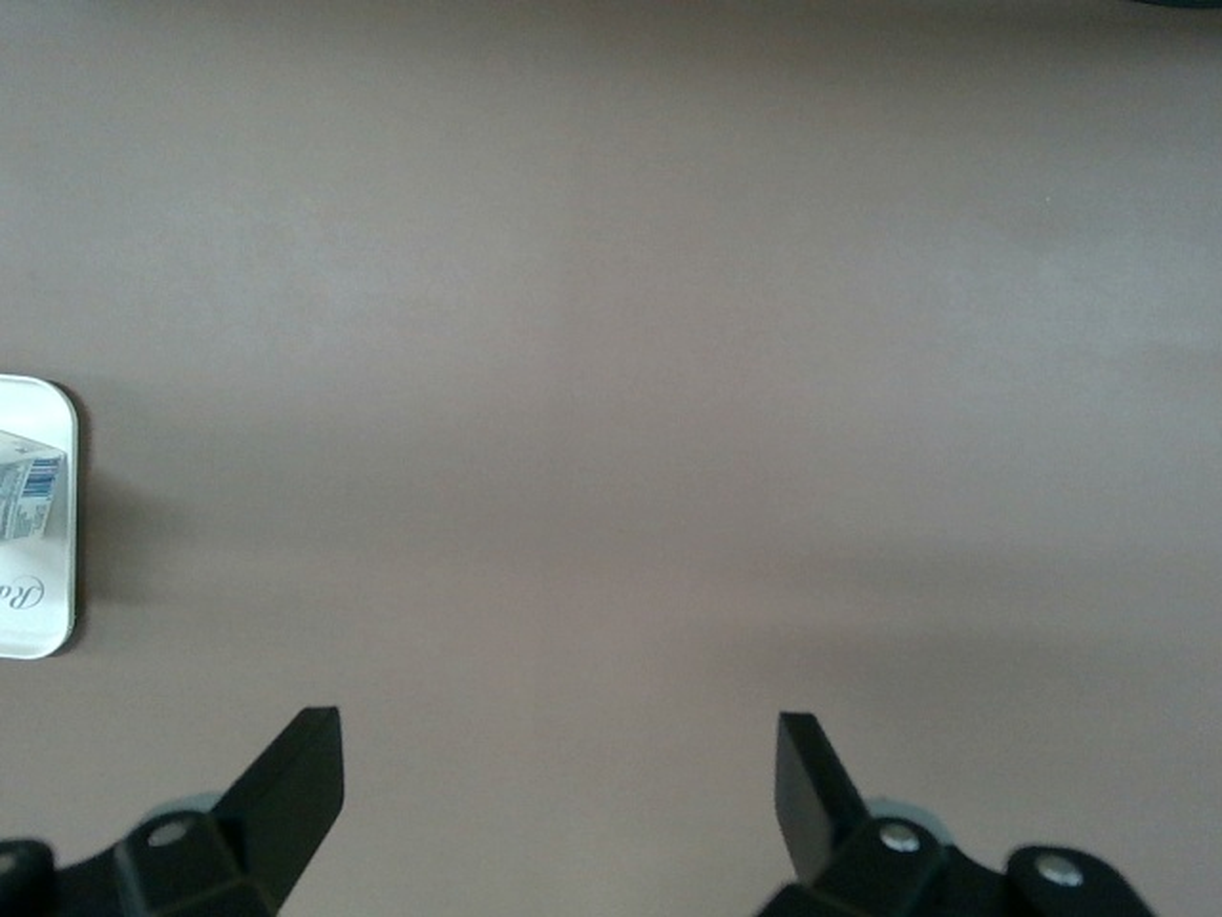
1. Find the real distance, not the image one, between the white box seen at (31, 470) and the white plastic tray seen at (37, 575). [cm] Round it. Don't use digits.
Nine centimetres
